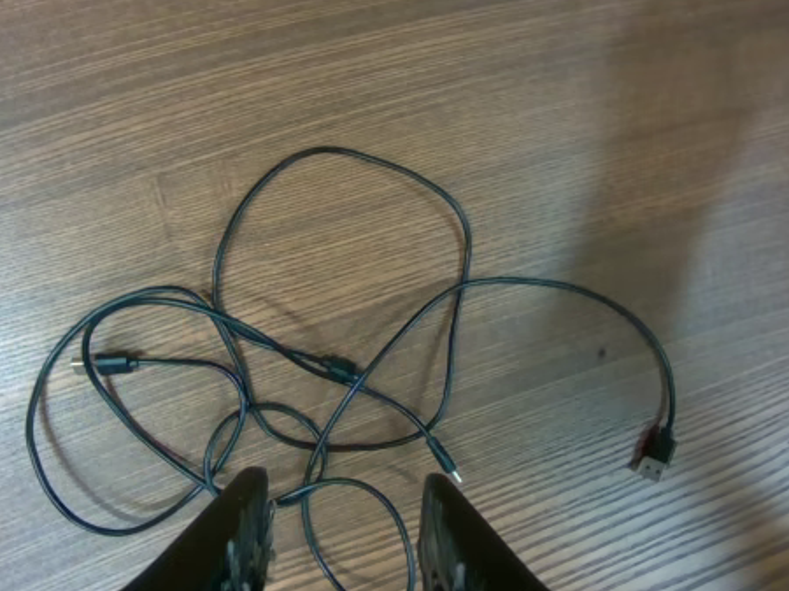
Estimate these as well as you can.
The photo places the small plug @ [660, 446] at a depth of 359 mm.
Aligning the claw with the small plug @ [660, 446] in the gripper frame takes 196 mm to the right and 170 mm down.
